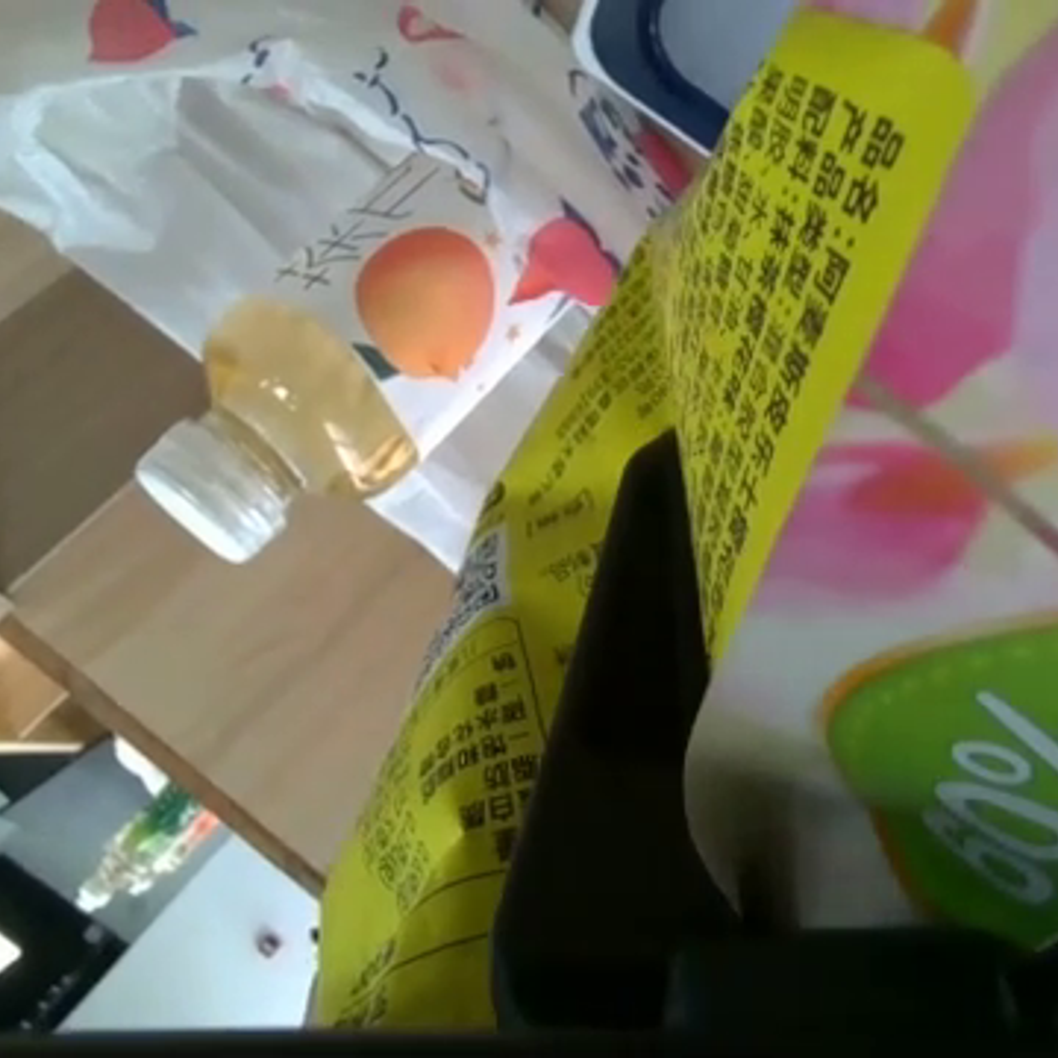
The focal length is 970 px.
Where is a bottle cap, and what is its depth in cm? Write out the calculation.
Pixel: (201, 474)
Endpoints: (160, 441), (269, 540)
Size in pixels = √((269 - 160)² + (540 - 441)²) = 147 px
True size ≈ 3.8 cm
Distance from the camera = focal length · true size / size in pixels = 970 · 3.8 / 147 = 25.1 cm
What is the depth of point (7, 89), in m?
0.265
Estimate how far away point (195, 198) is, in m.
0.385
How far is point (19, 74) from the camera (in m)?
0.263
